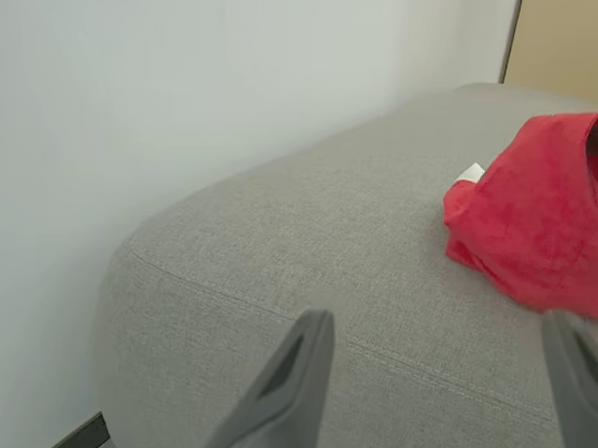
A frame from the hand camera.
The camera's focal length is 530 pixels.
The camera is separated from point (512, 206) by 14.0 inches.
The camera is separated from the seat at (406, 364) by 14.2 inches.
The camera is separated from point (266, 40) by 28.1 inches.
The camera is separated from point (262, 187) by 21.5 inches.
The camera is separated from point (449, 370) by 13.7 inches.
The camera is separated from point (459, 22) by 50.2 inches.
